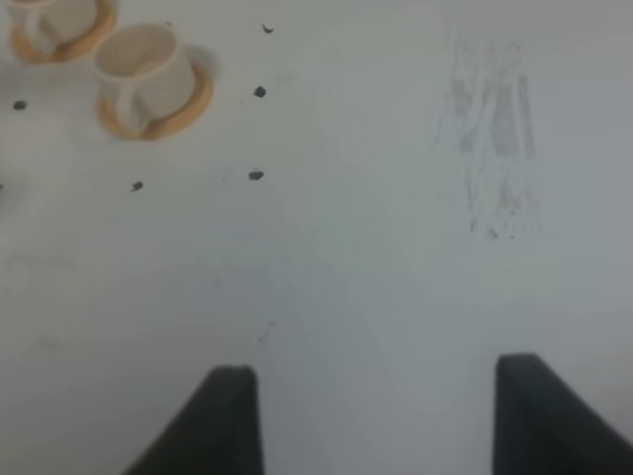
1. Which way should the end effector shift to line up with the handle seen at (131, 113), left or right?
left
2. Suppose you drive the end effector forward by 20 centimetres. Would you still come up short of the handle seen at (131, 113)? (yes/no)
yes
